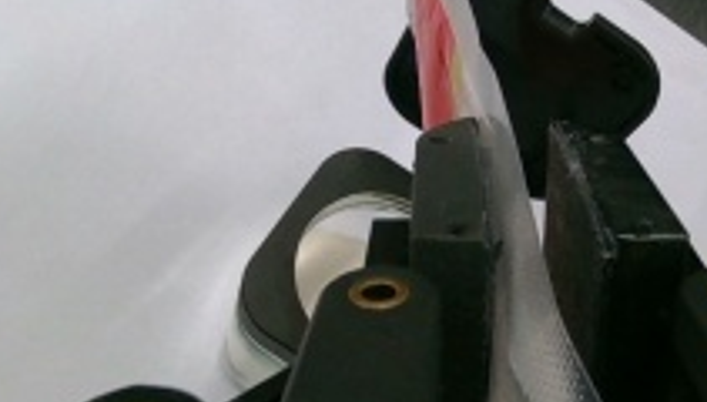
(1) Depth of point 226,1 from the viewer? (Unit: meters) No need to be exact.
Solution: 0.36 meters
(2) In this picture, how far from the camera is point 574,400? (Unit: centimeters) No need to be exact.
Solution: 7 centimeters
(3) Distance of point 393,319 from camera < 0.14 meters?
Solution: yes
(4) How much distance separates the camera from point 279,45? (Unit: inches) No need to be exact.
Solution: 14 inches
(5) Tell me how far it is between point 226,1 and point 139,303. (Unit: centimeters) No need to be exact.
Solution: 15 centimeters
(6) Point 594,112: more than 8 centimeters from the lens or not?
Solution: yes
